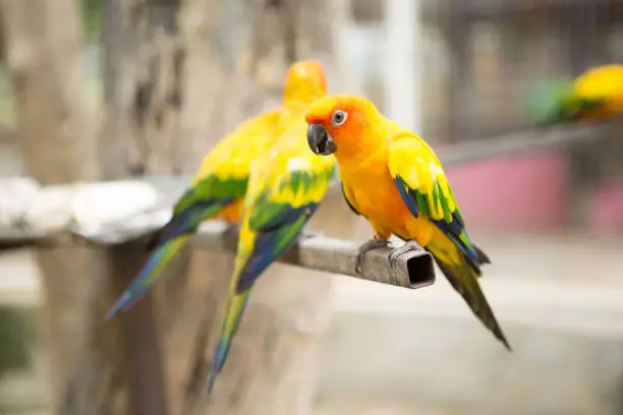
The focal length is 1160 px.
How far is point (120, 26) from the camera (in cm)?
132.2
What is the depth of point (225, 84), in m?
1.297
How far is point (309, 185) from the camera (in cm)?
95.9
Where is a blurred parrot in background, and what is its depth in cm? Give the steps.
Position in the image: (275, 209)
Edges: (211, 389), (321, 65)
Size in pixels = √((321 - 211)² + (389 - 65)²) = 342 px
Real size ≈ 28.0 cm
Depth = focal length · real size / size in pixels = 1160 · 28.0 / 342 = 95.0 cm
